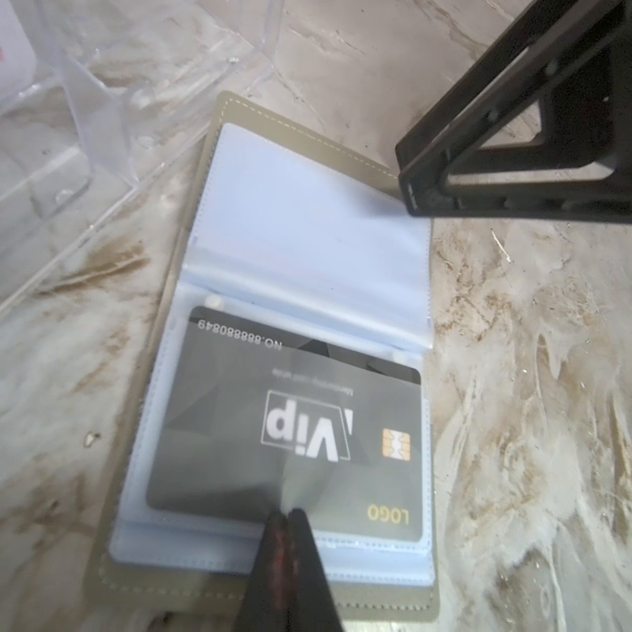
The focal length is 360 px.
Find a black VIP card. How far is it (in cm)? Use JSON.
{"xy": [294, 422], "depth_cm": 10.2}
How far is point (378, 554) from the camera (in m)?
0.102
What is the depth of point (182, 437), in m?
0.092
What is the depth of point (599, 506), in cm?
15.5
